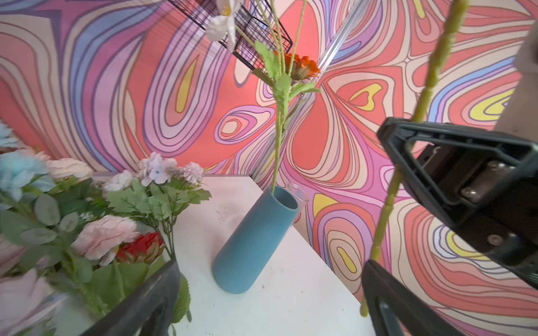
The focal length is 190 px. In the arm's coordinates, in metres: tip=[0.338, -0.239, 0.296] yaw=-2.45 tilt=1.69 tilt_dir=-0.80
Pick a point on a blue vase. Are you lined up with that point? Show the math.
Blue vase: at (245, 253)
Going straight down, the gripper lands: below the picture
Gap right in the picture ≈ 0.062 m
Gap up in the picture ≈ 0.212 m
Picture right, in the arm's axes = (cos(yaw), sin(yaw)) = (cos(-2.45), sin(-2.45)) = (-0.770, -0.638)
Picture up, in the arm's axes = (-sin(yaw), cos(yaw)) = (0.638, -0.770)
Move = gap right * picture right + gap up * picture up = 0.062 * (-0.770, -0.638) + 0.212 * (0.638, -0.770) = (0.088, -0.203) m
Target = tip + move = (0.338, -0.239) + (0.088, -0.203) = (0.426, -0.442) m
Distance to move = sqrt(0.088^2 + (-0.203)^2) = 0.221 m
Lined up (within 0.02 m)? 0.221 >= 0.02, so no
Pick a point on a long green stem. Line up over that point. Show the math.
Long green stem: at (434, 63)
Going straight down, the gripper lands: below the picture
Gap right in the picture ≈ 0.034 m
Gap up in the picture ≈ 0.056 m
Picture right, in the arm's axes = (cos(yaw), sin(yaw)) = (cos(-2.45), sin(-2.45)) = (-0.770, -0.638)
Picture up, in the arm's axes = (-sin(yaw), cos(yaw)) = (0.638, -0.770)
Move = gap right * picture right + gap up * picture up = 0.034 * (-0.770, -0.638) + 0.056 * (0.638, -0.770) = (0.010, -0.065) m
Target = tip + move = (0.338, -0.239) + (0.010, -0.065) = (0.348, -0.304) m
Distance to move = sqrt(0.010^2 + (-0.065)^2) = 0.066 m
Lined up to begin with (within 0.02 m)? 0.066 >= 0.02, so no
